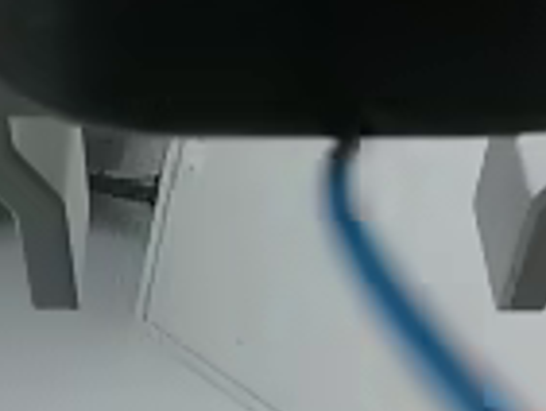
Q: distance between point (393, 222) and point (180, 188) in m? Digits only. 0.37
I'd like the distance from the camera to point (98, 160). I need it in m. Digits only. 2.06
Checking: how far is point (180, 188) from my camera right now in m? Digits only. 1.65
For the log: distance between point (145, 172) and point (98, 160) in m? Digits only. 0.11
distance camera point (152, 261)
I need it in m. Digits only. 1.71
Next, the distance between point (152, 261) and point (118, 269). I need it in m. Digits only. 0.23
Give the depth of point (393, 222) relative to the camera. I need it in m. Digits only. 1.41
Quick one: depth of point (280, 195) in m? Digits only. 1.52
